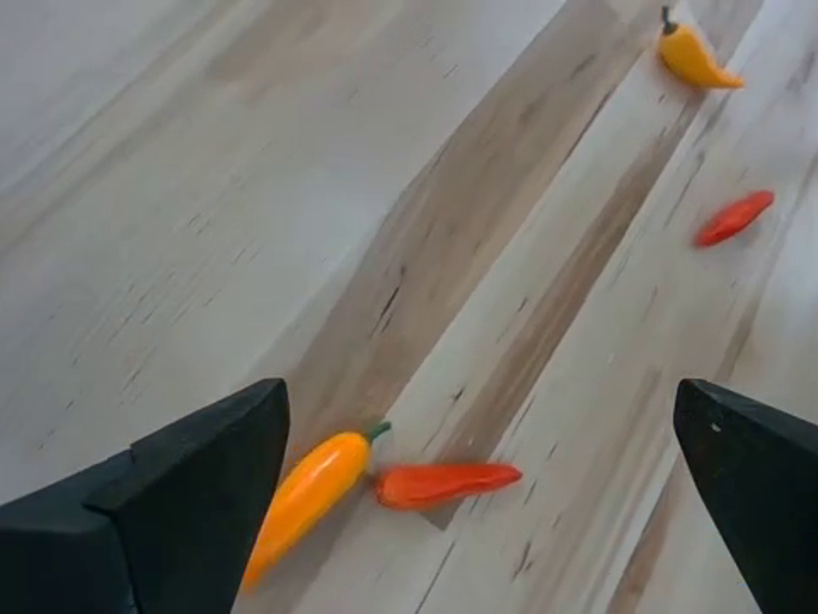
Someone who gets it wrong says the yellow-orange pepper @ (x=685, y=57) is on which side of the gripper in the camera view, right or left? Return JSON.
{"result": "left"}
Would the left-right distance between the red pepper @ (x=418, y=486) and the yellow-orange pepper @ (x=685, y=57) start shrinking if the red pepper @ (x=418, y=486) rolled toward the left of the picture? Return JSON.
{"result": "no"}
